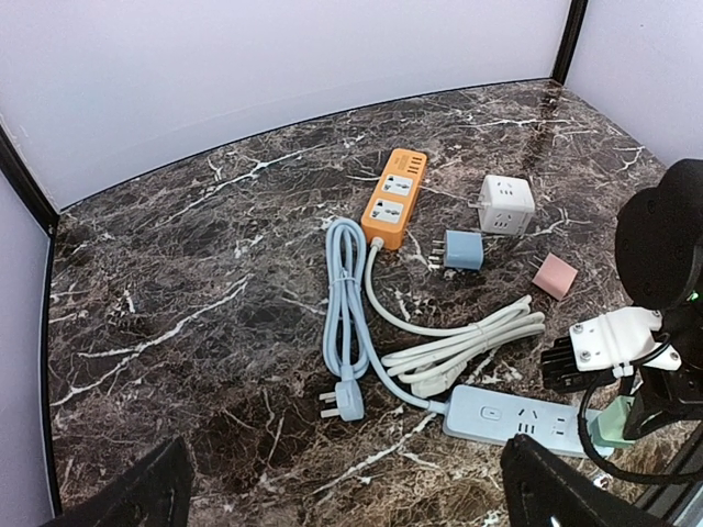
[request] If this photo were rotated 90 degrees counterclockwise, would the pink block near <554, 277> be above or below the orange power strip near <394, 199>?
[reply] above
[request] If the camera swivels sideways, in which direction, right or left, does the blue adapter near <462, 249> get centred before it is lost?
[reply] right
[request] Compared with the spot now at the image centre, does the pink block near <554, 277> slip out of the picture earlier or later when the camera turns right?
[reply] later
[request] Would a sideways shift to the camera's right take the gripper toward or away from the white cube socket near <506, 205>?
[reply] toward
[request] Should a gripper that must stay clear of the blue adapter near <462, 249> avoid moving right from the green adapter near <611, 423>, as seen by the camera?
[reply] no
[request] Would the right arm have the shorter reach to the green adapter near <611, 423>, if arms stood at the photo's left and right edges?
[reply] yes
